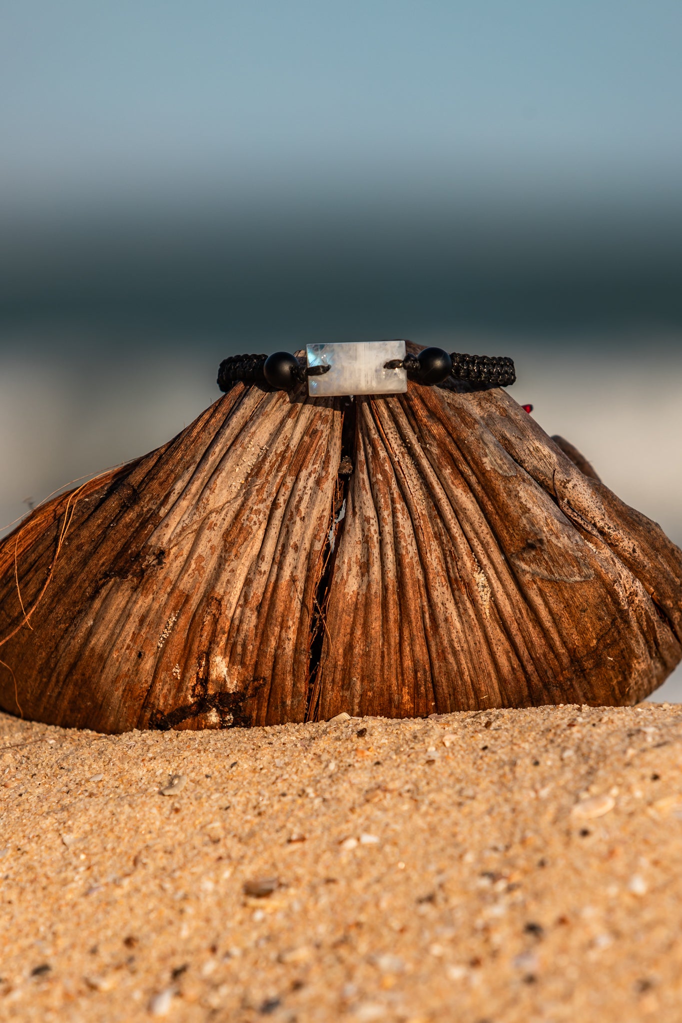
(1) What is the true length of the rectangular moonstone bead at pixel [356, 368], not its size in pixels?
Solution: I'd say 2.1 cm.
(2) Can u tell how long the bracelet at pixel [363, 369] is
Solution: It measures roughly 6.8 cm.
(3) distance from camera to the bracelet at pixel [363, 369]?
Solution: The camera is 23.0 cm from the bracelet at pixel [363, 369].
